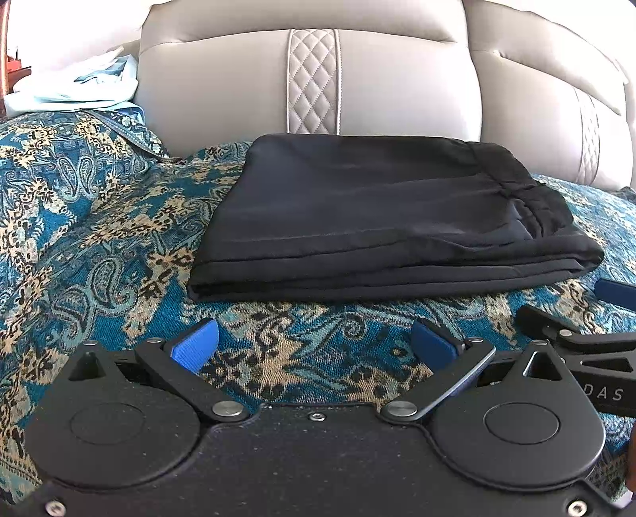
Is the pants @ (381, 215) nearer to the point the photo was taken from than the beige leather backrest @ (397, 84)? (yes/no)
Yes.

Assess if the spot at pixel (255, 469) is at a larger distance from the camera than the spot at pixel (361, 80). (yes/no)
No.

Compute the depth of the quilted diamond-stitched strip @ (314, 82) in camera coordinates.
Around 42.7 centimetres.

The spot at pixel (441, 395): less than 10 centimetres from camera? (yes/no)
Yes.

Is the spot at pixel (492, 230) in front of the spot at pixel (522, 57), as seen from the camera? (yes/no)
Yes.

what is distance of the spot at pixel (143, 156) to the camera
Around 43.2 centimetres.

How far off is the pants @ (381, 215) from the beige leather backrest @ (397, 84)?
Around 35.9 centimetres.

